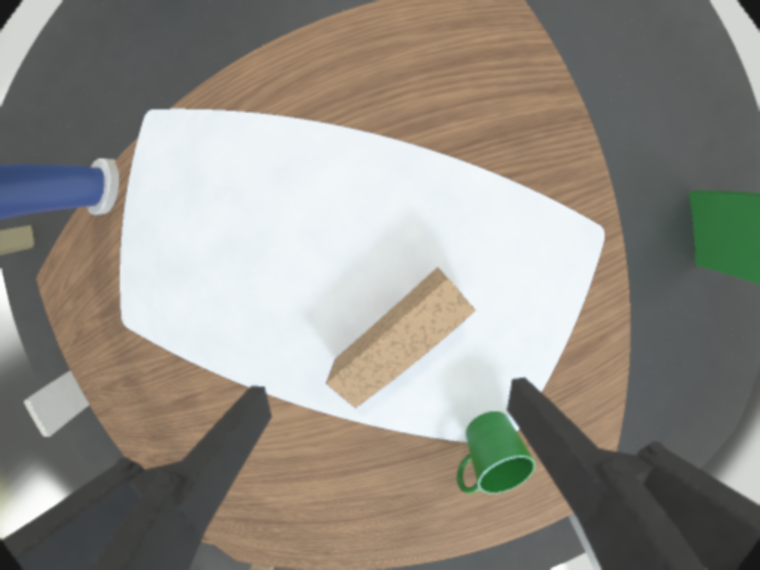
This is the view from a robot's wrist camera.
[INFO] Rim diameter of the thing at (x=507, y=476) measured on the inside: 7 centimeters
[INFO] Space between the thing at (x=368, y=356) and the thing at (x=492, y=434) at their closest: 15 centimeters
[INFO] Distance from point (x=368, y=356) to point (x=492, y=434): 19 centimeters
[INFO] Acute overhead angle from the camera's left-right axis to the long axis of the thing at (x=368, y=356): 44 degrees
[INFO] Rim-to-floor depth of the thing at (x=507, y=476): 9 centimeters
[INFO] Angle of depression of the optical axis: 76 degrees
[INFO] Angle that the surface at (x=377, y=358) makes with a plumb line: 90 degrees
